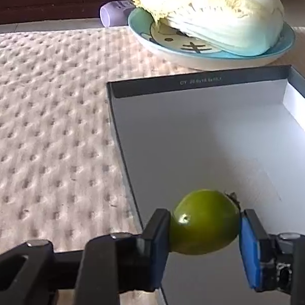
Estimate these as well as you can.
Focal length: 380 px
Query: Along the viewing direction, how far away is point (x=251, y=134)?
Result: I'd estimate 12.5in.
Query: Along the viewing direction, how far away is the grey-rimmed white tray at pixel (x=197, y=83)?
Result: I'd estimate 12.7in.
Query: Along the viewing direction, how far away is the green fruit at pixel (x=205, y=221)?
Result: I'd estimate 5.4in.
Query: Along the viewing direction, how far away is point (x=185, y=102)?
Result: I'd estimate 12.9in.
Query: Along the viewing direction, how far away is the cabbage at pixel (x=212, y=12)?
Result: I'd estimate 15.6in.
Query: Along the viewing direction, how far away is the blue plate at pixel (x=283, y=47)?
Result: I'd estimate 16.0in.
